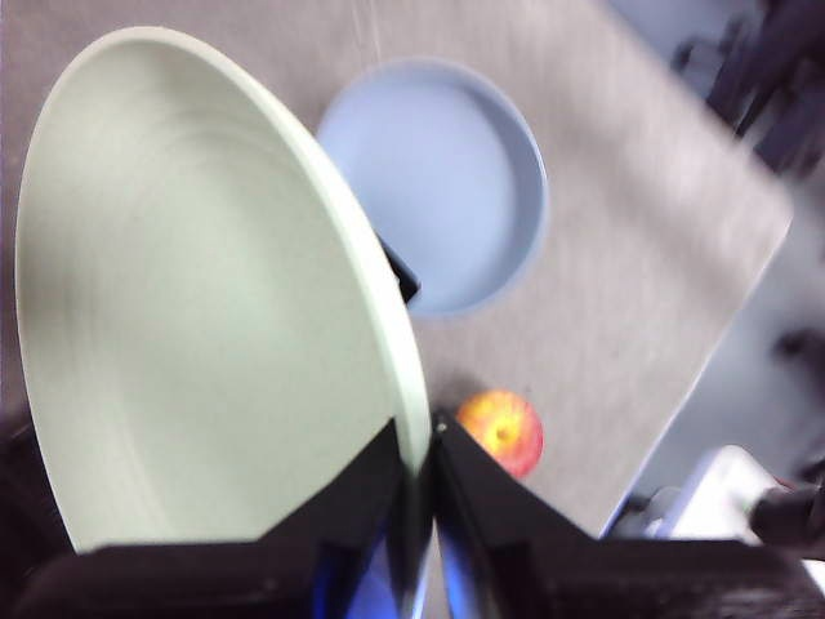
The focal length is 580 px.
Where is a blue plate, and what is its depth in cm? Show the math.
Position in the image: (436, 154)
Opposite edges: (387, 64), (504, 285)
Apparent size = sqrt((504 - 387)^2 + (285 - 64)^2) = 250 px
Physical size ≈ 18.5 cm
Depth = focal length * physical size / apparent size = 580 * 18.5 / 250 = 42.9 cm
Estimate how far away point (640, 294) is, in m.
0.635
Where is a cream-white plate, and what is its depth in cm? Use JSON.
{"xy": [219, 344], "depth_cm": 18.8}
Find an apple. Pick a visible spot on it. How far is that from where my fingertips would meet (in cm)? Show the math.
Where the fingertips would meet: at (421, 428), depth ≈ 13.3 cm
Apple: at (503, 422), depth ≈ 45.9 cm
Forward = object depth - fingertip depth = 45.9 - 13.3 = 32.6 cm
Right of the fingertips ≈ 6.4 cm
Down from the fingertips ≈ 6.1 cm
Distance = sqrt(forward^2 + right^2 + down^2) = sqrt(32.6^2 + 6.4^2 + 6.1^2) = 33.8 cm
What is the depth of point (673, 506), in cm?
57.9
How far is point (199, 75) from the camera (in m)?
0.155
